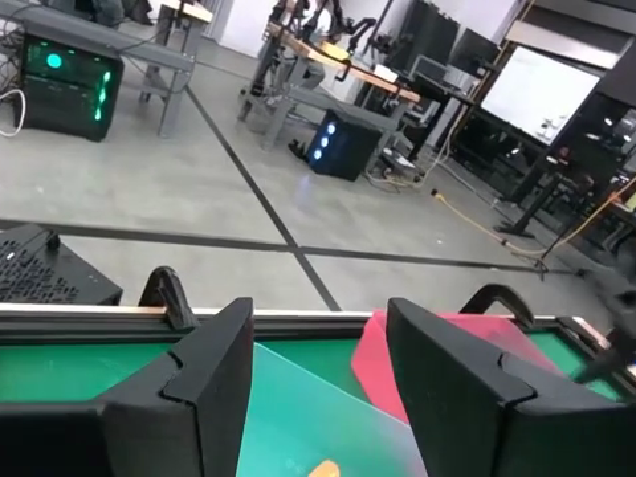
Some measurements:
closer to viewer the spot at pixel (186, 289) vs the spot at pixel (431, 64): spot at pixel (186, 289)
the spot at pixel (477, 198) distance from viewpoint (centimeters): 488
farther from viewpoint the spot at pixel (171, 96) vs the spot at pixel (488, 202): spot at pixel (488, 202)
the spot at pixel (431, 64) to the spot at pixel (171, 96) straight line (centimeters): 209
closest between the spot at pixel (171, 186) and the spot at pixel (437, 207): spot at pixel (171, 186)
